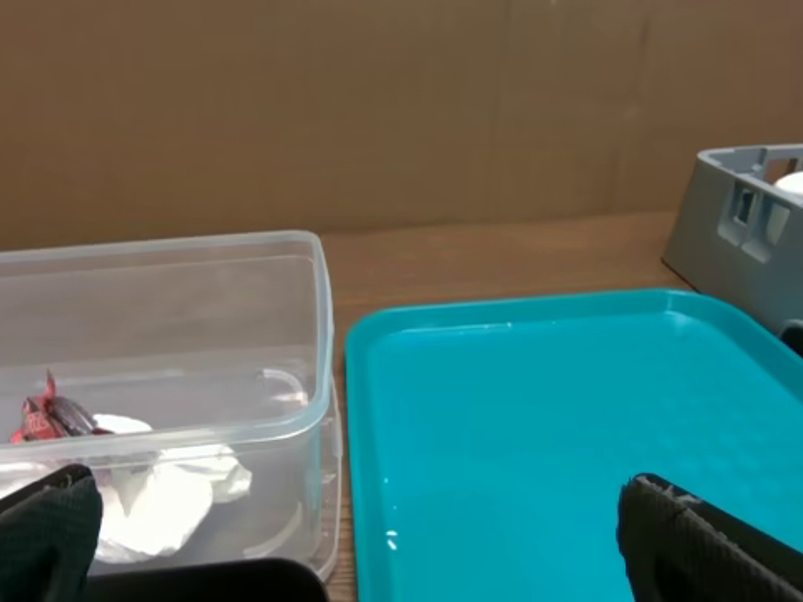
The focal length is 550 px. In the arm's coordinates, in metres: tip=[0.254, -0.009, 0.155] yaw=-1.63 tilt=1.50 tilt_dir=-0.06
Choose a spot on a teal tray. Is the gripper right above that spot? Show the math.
Teal tray: at (526, 400)
Going straight down, the gripper lands: below the picture
Gap right in the picture ≈ 0.102 m
Gap up in the picture ≈ 0.211 m
Picture right, in the arm's axes = (cos(yaw), sin(yaw)) = (cos(-1.63), sin(-1.63)) = (-0.059, -0.998)
Picture up, in the arm's axes = (-sin(yaw), cos(yaw)) = (0.998, -0.059)
Move = gap right × picture right + gap up × picture up = 0.102 × (-0.059, -0.998) + 0.211 × (0.998, -0.059) = (0.205, -0.114) m
Target = tip + move = (0.254, -0.009) + (0.205, -0.114) = (0.459, -0.123) m
Length of the move = √(0.205² + (-0.114)²) = 0.235 m
Lined up (within 0.02 m)? 0.235 ≥ 0.02, so no
